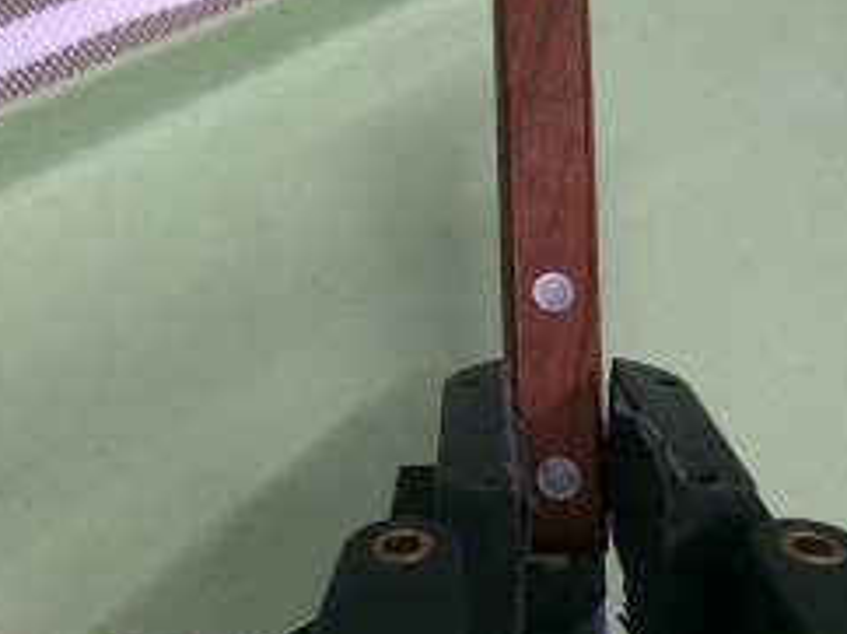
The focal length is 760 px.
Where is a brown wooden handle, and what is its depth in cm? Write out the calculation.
Location: (540, 40)
Edges: (506, 262), (596, 259)
Size in the image = √((596 - 506)² + (262 - 259)²) = 90 px
Physical size ≈ 1.2 cm
Distance from the camera = focal length · physical size / size in the image = 760 · 1.2 / 90 = 10.1 cm
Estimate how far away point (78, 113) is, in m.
0.14
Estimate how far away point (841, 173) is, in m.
0.19
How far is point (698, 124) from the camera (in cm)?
18.8
